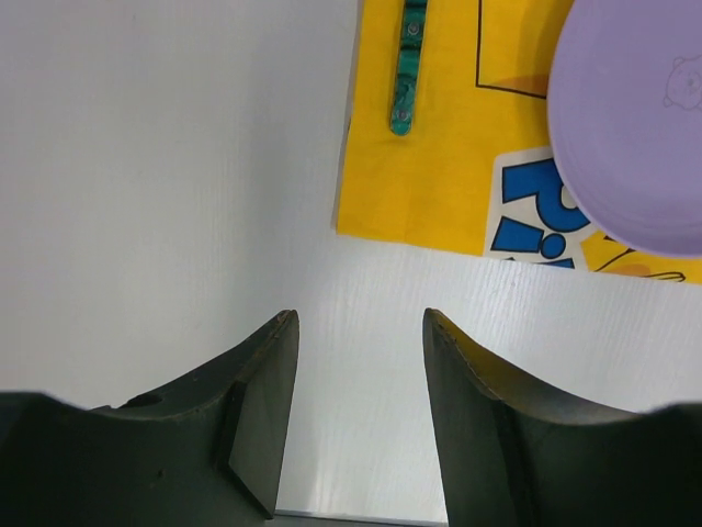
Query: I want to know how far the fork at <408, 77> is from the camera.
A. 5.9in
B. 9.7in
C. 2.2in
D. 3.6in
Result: B
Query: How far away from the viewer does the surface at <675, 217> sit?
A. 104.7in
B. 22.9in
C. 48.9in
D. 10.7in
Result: D
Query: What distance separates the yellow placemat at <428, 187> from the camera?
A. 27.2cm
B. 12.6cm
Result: A
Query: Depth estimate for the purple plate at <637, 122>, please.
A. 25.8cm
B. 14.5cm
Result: A
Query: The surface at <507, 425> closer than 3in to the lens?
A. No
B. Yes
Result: B
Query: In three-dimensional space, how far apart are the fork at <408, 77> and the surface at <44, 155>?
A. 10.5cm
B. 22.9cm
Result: B
